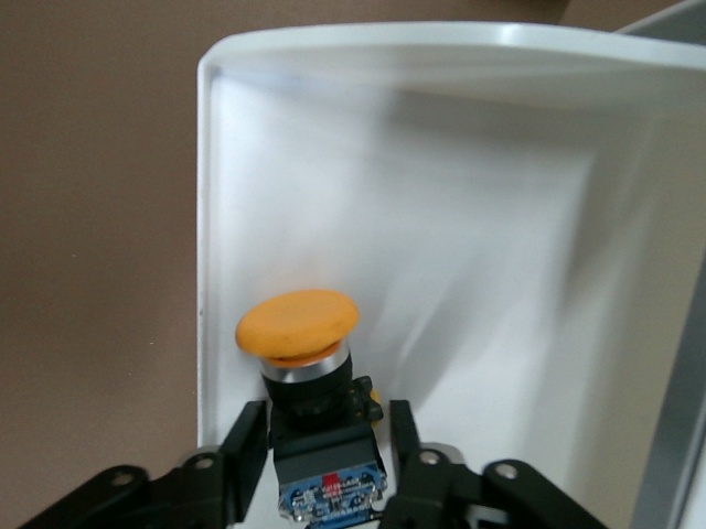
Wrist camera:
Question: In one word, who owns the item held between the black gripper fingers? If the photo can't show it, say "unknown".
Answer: Unknown

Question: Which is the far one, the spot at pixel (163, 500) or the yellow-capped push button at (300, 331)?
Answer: The yellow-capped push button at (300, 331).

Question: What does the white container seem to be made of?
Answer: It seems to be made of smooth plastic.

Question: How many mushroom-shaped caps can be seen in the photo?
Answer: There is one mushroom-shaped cap.

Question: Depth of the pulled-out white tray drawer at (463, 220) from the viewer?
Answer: 14.8 cm.

